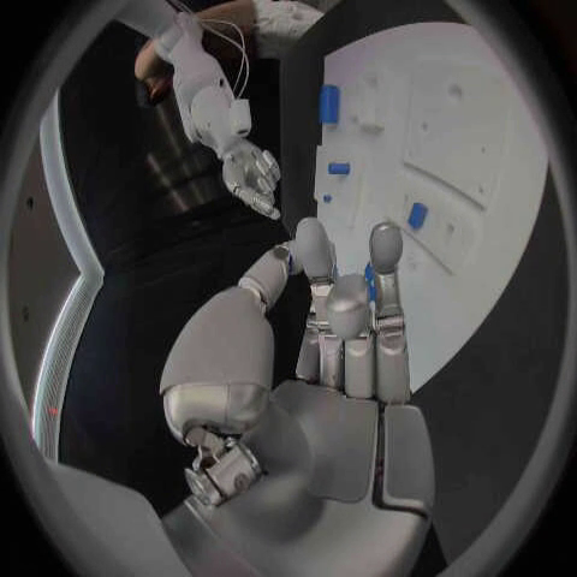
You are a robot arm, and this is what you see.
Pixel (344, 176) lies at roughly 25.9 centimeters from the camera.
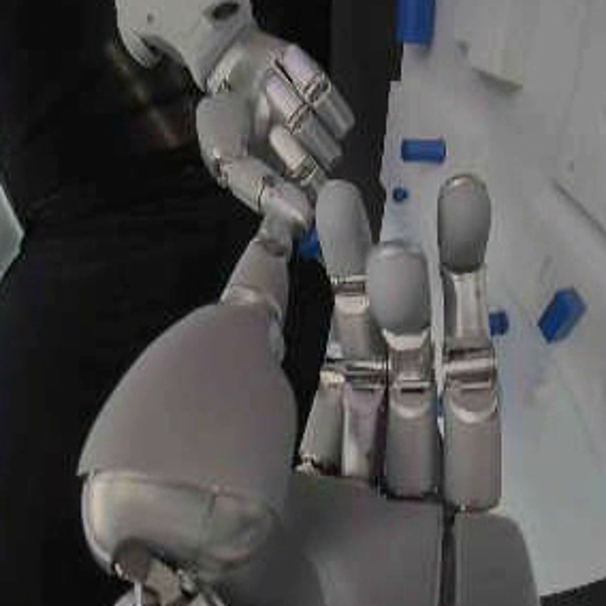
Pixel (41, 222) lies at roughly 96.5 centimeters from the camera.
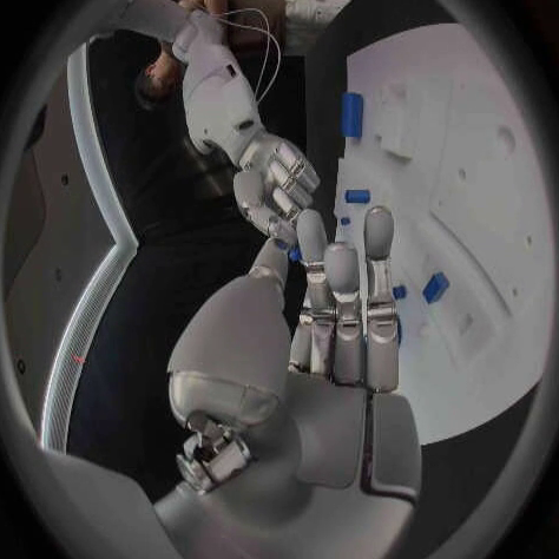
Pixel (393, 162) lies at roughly 15.0 centimeters from the camera.
